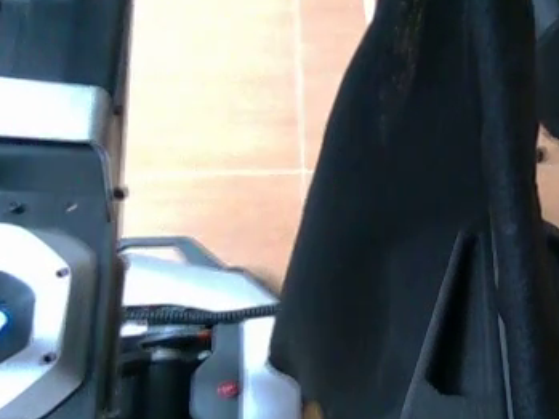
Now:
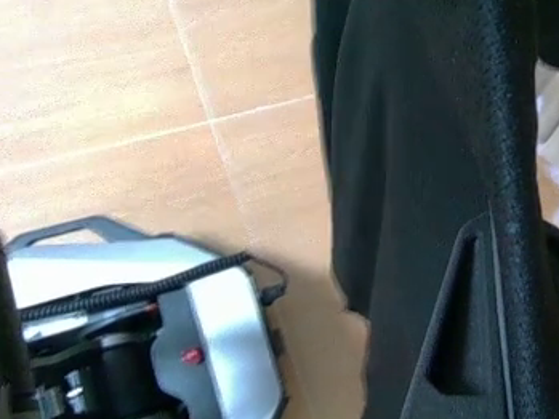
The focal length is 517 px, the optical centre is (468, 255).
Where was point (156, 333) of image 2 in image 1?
[202, 358]
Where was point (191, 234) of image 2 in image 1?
[258, 274]
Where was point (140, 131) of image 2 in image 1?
[240, 167]
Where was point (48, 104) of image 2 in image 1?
[172, 127]
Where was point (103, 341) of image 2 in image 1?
[154, 353]
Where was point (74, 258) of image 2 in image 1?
[155, 272]
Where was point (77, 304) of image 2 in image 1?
[143, 314]
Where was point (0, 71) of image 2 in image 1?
[144, 91]
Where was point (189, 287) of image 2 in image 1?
[244, 323]
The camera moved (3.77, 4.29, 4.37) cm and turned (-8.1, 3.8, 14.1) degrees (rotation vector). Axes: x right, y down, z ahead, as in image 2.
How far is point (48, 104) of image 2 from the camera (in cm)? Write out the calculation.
Match in image 1: (172, 127)
Lens distortion: too large to triangulate
Depth ~ 108.3 cm
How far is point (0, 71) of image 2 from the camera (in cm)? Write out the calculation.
Match in image 1: (144, 91)
Lens distortion: too large to triangulate
Depth ~ 107.4 cm
